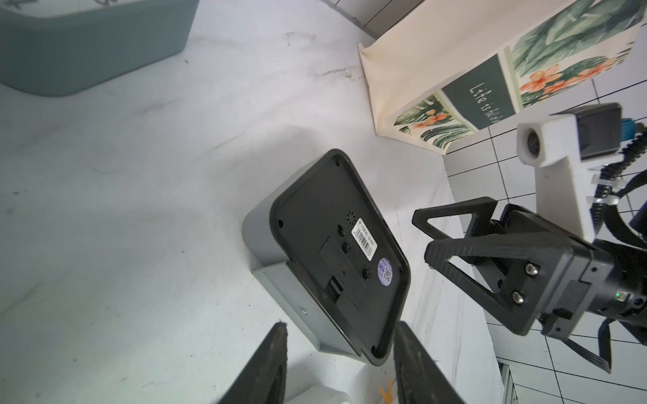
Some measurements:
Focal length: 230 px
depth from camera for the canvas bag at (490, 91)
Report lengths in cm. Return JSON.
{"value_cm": 30}

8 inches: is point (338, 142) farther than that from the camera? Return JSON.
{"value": true}

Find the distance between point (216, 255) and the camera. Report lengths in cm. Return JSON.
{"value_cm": 14}

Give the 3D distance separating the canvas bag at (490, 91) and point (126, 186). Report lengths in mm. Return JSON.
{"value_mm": 382}

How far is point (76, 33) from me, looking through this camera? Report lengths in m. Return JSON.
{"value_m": 0.09}

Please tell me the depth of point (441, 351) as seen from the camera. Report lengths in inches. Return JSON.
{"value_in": 13}

